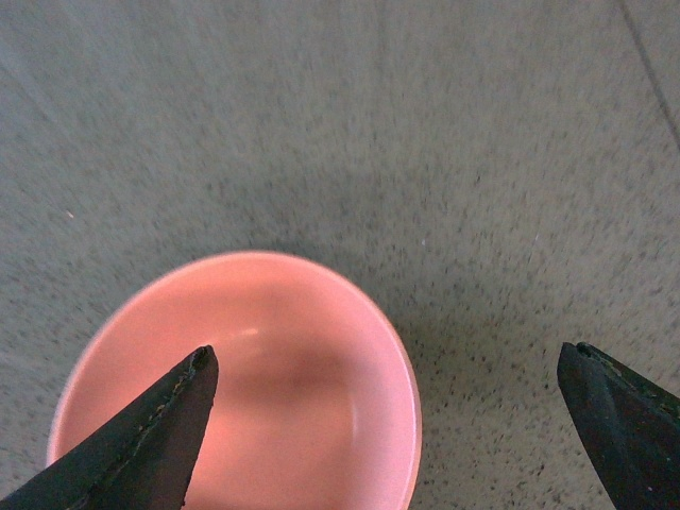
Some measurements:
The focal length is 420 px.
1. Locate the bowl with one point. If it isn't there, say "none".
<266, 319>
